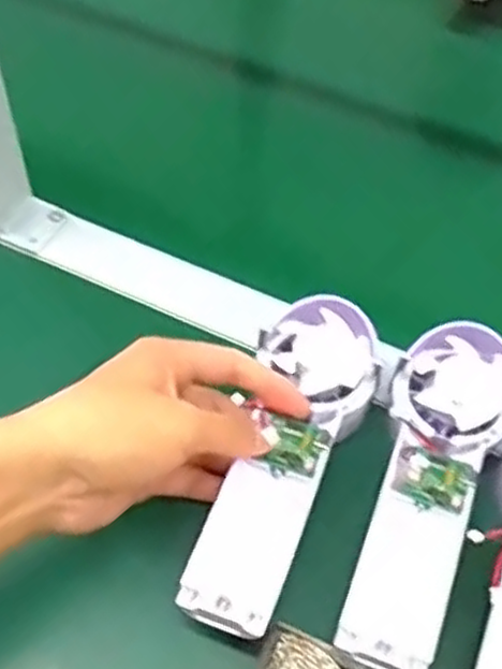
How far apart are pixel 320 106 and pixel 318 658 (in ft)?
1.785

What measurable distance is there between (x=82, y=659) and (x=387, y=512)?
0.183 meters

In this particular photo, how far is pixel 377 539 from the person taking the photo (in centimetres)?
37.1

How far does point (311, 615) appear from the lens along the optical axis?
0.349 m

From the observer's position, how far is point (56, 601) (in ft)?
1.353

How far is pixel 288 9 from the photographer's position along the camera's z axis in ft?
2.798

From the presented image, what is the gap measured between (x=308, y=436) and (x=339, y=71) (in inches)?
25.03

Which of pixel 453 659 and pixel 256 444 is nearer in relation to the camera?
pixel 453 659

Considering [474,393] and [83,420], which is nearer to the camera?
[83,420]

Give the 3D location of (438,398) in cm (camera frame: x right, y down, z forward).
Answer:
(9.7, 3.3, 40.5)

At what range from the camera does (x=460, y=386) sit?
0.408 meters

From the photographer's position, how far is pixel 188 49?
0.722 m

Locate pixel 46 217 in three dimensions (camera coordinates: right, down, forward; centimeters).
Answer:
(-13.5, -7.7, 51.6)

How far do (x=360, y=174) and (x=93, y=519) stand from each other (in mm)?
518

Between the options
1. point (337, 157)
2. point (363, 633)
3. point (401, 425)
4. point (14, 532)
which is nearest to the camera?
point (14, 532)

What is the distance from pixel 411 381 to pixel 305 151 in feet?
1.299

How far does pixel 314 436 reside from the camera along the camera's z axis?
393mm

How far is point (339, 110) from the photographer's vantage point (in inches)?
29.60

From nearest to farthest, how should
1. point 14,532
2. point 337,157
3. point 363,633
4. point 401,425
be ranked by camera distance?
point 14,532 → point 363,633 → point 401,425 → point 337,157

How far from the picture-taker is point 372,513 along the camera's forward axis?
376mm

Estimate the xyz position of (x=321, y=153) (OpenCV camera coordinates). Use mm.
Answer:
(67, -174, 759)

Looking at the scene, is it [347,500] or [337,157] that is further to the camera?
[337,157]

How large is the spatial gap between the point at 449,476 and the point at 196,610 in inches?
5.58
